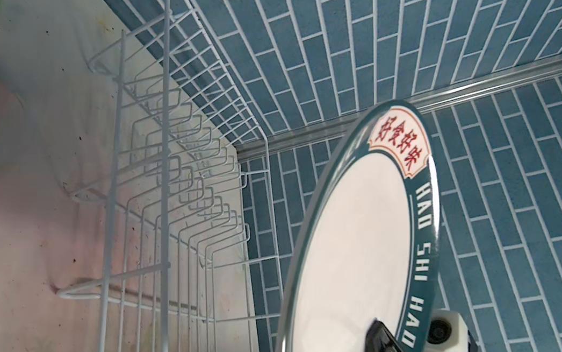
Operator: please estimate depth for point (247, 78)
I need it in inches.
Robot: about 26.9 inches
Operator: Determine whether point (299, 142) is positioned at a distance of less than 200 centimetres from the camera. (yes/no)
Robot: yes
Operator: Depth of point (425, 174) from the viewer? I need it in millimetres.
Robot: about 221 millimetres
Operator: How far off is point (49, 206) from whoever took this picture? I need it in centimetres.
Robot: about 29.5 centimetres
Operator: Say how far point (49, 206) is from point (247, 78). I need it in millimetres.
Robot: about 453 millimetres
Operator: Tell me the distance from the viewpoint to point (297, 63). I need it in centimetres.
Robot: about 67.0 centimetres
